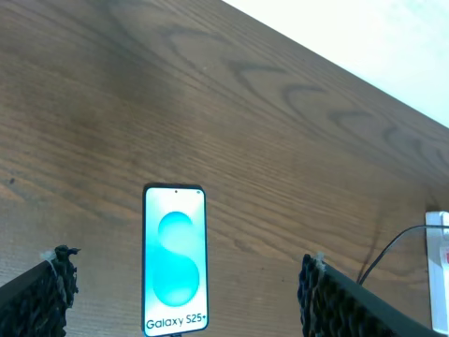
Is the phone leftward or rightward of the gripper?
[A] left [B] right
[A] left
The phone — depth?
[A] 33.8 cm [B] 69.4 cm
[A] 33.8 cm
